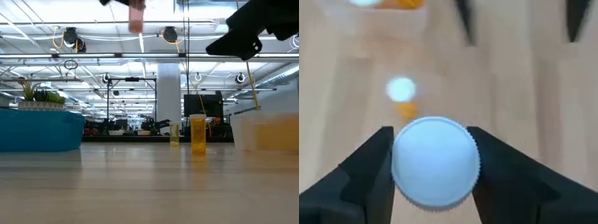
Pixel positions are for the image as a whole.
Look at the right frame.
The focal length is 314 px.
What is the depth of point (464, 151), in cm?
8.6
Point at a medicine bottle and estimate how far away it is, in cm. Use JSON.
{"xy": [435, 161], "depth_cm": 8.6}
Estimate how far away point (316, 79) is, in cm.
37.8
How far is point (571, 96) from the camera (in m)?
0.332
